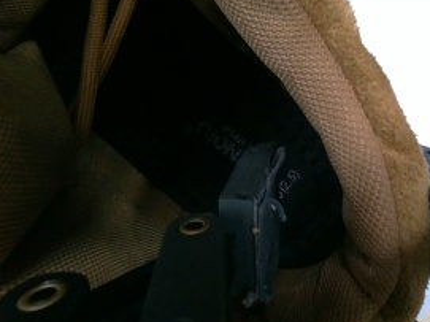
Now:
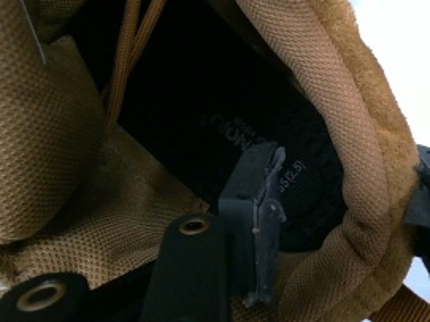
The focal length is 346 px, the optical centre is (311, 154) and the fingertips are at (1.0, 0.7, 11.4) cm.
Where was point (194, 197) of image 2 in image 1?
[181, 213]
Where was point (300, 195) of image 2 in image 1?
[296, 207]
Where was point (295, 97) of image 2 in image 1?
[288, 102]
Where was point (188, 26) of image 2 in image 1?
[169, 26]
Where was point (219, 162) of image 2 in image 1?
[208, 173]
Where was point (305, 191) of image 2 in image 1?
[300, 202]
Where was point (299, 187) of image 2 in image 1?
[294, 198]
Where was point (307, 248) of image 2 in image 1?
[304, 263]
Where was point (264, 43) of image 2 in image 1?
[249, 49]
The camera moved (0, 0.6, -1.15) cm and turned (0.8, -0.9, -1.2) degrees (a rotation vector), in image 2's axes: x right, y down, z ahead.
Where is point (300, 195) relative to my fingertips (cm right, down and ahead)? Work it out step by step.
Match in image 1: (296, 207)
Lens distortion: small
With the camera's turn undone = (296, 207) rotated by (-0.8, 0.9, 1.2) degrees = (300, 212)
Shift in y = 212 - 195 = 17 px
Pixels from centre = 212 - 154 = 58 px
Depth = (focal length · move down - pixels from centre · move ahead) / shift = (346 · 0.6 - 58 · (-1.15)) / 17 = (207.6 - (-66.7)) / 17 = 274.3 / 17 = 16.1 cm
Right of the camera = (x - centre x) · depth / focal length = (300 - 311) · 16.1 / 346 = -0.5 cm
Down from the camera = (y - centre y) · depth / focal length = (195 - 154) · 16.1 / 346 = 1.9 cm
From the fingertips = (right, down, depth) - fingertips = (-0.5, 1.9, 16.1) - (1.0, 0.7, 11.4) = (-1.5, 1.2, 4.7) cm
If I closed now, would that point be between the fingertips? no
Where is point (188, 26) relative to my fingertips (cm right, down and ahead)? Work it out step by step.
Match in image 1: (169, 26)
Lens distortion: small
With the camera's turn undone = (169, 26) rotated by (-0.8, 0.9, 1.2) degrees = (179, 29)
Shift in x = 179 - 188 = -9 px, too small to triangulate
Depth ≈ 16.4 cm
Right of the camera = (x - centre x) · depth / focal length = (188 - 311) · 16.4 / 346 = -5.8 cm
Down from the camera = (y - centre y) · depth / focal length = (26 - 154) · 16.4 / 346 = -6.1 cm
From the fingertips = (right, down, depth) - fingertips = (-5.8, -6.1, 16.4) - (1.0, 0.7, 11.4) = (-6.8, -6.8, 5.0) cm
If I closed now, would that point be between the fingertips? no
